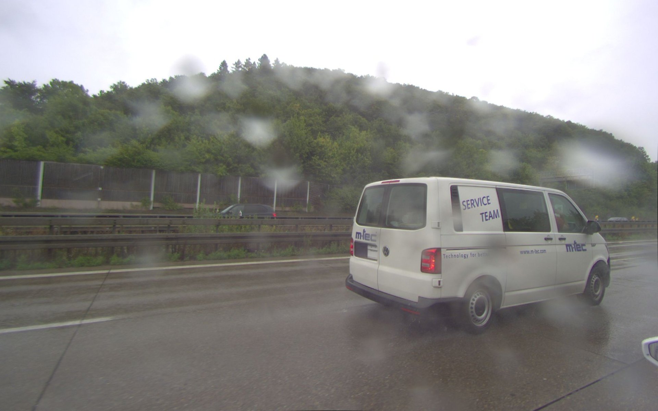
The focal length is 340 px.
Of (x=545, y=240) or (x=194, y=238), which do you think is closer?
(x=545, y=240)

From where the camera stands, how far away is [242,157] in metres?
35.6

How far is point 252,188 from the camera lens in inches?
1419

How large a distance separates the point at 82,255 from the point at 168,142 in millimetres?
29193

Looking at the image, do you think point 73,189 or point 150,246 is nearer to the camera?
point 150,246

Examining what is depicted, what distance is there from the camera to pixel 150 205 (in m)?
31.3

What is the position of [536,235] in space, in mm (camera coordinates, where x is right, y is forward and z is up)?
(2918, 4804, -381)

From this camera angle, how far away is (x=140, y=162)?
30.4m

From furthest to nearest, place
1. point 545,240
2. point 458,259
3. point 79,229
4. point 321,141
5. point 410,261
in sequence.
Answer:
1. point 321,141
2. point 79,229
3. point 545,240
4. point 458,259
5. point 410,261

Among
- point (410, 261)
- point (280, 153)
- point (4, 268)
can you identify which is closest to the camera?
point (410, 261)

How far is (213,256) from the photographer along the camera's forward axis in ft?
31.5

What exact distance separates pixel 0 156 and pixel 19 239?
1035 inches

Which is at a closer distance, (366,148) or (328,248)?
(328,248)

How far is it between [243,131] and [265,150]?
310 cm

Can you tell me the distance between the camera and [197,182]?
3321 cm

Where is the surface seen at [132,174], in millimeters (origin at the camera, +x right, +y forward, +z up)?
(-18002, 30490, 2890)

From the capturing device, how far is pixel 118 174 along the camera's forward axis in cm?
2992

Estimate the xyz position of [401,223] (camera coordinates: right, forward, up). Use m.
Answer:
(0.74, 3.56, -0.16)

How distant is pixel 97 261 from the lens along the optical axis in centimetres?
832

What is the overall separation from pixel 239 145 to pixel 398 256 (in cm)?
3540

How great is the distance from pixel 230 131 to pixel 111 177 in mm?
11789

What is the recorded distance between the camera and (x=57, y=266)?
25.8 ft

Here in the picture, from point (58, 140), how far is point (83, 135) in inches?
268
